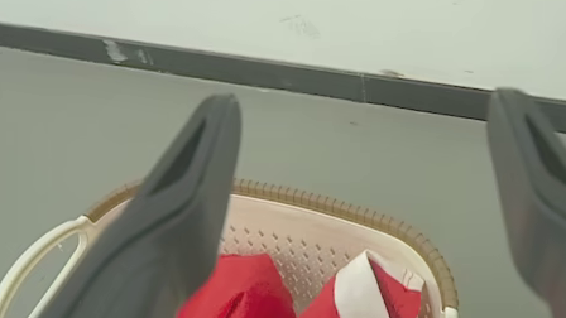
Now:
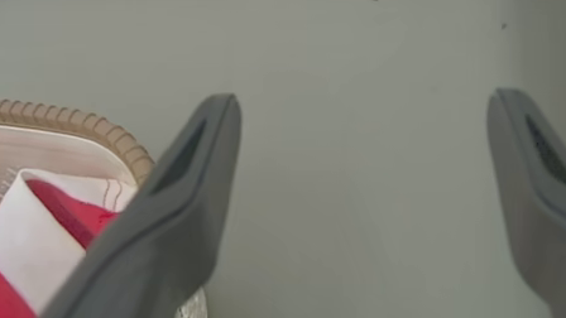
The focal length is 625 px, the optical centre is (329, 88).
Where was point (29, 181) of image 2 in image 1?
[368, 257]
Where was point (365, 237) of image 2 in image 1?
out of view
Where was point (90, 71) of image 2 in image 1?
[328, 182]
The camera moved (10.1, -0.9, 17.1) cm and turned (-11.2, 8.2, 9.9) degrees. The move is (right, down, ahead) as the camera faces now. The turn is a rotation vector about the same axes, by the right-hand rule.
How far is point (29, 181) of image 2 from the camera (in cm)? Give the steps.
Same point in image 1: (368, 257)
Lens distortion: small
Without the rotation = (368, 257) rotated by (11.2, -8.2, -9.9) degrees = (296, 130)
Disparity in x = 296 − 29 = 267 px
Pixels from centre = 296 − 329 = -33 px
Depth = (focal length × move right − pixels from centre × move ahead) / disparity = (625 × 10.1 − (-33) × 17.1) / 267 = (6312.5 − (-564.3)) / 267 = 6876.8 / 267 = 25.8 cm
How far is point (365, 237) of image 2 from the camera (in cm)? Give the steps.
Same point in image 1: out of view, so can't triangulate
Estimated depth ≈ 39.5 cm
